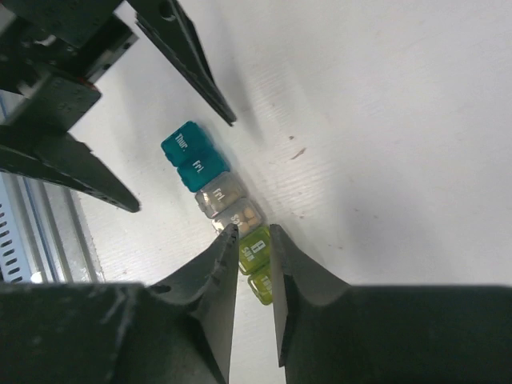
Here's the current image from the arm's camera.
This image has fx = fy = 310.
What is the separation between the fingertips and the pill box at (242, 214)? 119 mm
